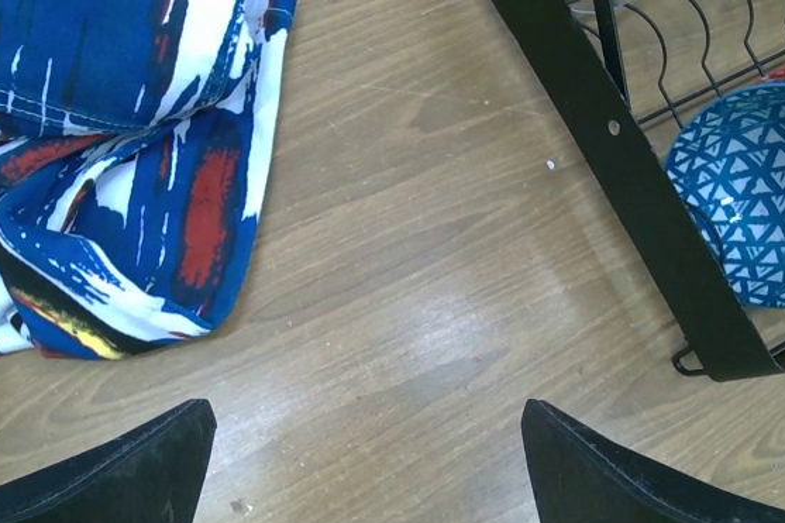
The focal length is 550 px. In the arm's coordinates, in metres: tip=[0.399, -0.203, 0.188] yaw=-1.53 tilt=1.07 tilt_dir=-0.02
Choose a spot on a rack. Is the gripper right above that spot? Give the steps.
Rack: pixel (622, 74)
Going straight down, the gripper lands at: (344, 435)
Error right in the picture ≈ 0.135 m
Error up in the picture ≈ 0.180 m
Picture right, in the arm's axes = (cos(yaw), sin(yaw)) = (cos(-1.53), sin(-1.53)) = (0.041, -0.999)
Picture up, in the arm's axes = (-sin(yaw), cos(yaw)) = (0.999, 0.041)
Move = error right × picture right + error up × picture up = 0.135 × (0.041, -0.999) + 0.180 × (0.999, 0.041) = (0.185, -0.127) m
Goal = tip + move = (0.399, -0.203) + (0.185, -0.127) = (0.584, -0.330) m
Distance to move = √(0.185² + (-0.127)²) = 0.224 m
Lined up (within 0.02 m)? 0.224 ≥ 0.02, so no
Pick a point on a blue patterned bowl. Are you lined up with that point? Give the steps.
Blue patterned bowl: pixel (750, 165)
Going straight down, the gripper lands at: (344, 435)
Error right in the picture ≈ 0.219 m
Error up in the picture ≈ 0.146 m
Picture right, in the arm's axes = (cos(yaw), sin(yaw)) = (cos(-1.53), sin(-1.53)) = (0.041, -0.999)
Picture up, in the arm's axes = (-sin(yaw), cos(yaw)) = (0.999, 0.041)
Move = error right × picture right + error up × picture up = 0.219 × (0.041, -0.999) + 0.146 × (0.999, 0.041) = (0.155, -0.213) m
Goal = tip + move = (0.399, -0.203) + (0.155, -0.213) = (0.554, -0.416) m
Distance to move = √(0.155² + (-0.213)²) = 0.263 m
Lined up (within 0.02 m)? 0.263 ≥ 0.02, so no
